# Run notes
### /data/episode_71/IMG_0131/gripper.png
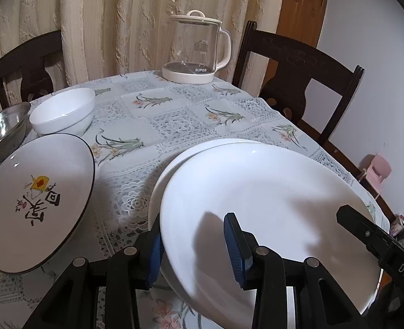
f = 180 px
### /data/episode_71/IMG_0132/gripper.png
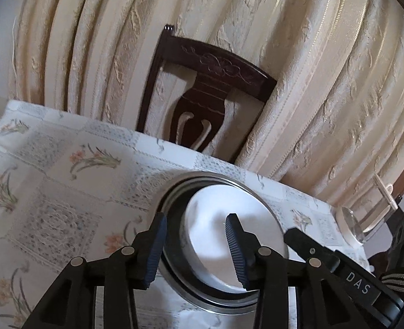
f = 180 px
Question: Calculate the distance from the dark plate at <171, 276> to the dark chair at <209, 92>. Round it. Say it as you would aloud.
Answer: Fifty centimetres.

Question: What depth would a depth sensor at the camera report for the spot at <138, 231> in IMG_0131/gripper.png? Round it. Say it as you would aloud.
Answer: Fourteen centimetres.

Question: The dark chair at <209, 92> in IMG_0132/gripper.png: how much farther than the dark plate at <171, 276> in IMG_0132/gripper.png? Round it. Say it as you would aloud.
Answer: Thirty-nine centimetres.

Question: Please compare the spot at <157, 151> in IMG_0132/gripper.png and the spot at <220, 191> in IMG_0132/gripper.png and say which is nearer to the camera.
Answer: The spot at <220, 191> in IMG_0132/gripper.png.

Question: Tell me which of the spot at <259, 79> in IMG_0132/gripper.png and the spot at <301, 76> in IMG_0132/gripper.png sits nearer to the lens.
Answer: The spot at <301, 76> in IMG_0132/gripper.png.

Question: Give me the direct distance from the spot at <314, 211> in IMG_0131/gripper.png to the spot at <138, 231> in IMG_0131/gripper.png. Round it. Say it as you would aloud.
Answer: Nineteen centimetres.

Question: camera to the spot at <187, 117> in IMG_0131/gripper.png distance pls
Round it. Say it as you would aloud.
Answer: Twenty-nine centimetres.

